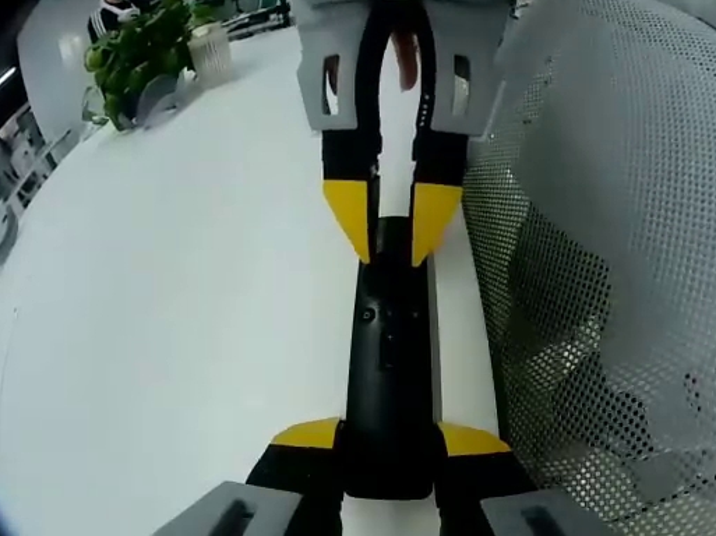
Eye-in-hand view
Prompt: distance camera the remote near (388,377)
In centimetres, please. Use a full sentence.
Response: The estimated depth of the remote near (388,377) from the camera is 12.3 centimeters.

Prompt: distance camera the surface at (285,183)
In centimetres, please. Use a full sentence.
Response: The estimated depth of the surface at (285,183) from the camera is 22.9 centimeters.

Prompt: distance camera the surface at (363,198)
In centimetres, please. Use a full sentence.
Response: The estimated depth of the surface at (363,198) from the camera is 13.0 centimeters.

